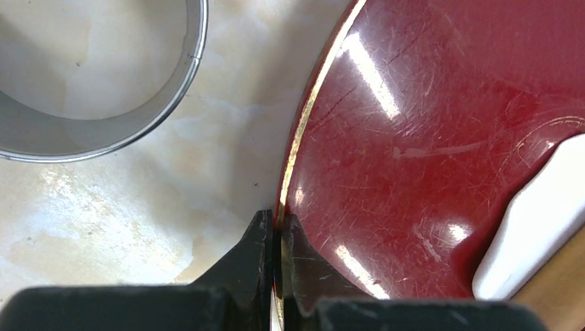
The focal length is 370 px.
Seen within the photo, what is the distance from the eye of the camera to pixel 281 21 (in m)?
0.125

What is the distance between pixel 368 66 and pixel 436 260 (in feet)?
0.342

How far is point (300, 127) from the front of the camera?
0.130 m

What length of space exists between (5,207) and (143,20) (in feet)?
0.254

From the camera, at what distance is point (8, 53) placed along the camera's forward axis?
104 millimetres

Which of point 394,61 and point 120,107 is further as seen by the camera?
point 394,61

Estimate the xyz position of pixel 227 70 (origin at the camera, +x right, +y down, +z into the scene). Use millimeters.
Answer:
(-22, -33, 125)

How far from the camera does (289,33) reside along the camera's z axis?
0.128m

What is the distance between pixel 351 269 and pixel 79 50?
0.137 m

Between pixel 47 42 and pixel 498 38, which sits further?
pixel 498 38

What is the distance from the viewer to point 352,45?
0.132m

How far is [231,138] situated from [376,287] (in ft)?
0.334

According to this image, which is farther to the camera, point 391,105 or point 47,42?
point 391,105

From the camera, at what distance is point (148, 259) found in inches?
5.53

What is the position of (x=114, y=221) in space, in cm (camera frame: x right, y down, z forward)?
(-6.6, 2.0, 13.1)

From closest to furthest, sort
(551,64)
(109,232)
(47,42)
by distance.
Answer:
(47,42)
(109,232)
(551,64)

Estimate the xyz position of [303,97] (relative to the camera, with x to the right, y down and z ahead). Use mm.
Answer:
(4, -25, 134)

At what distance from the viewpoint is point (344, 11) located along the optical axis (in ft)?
0.428

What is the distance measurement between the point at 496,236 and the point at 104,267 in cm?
18.3

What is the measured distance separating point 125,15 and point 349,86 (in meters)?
0.078

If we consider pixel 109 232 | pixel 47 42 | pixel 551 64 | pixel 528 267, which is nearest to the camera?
pixel 47 42

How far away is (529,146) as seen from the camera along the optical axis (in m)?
0.174

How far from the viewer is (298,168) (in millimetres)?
142
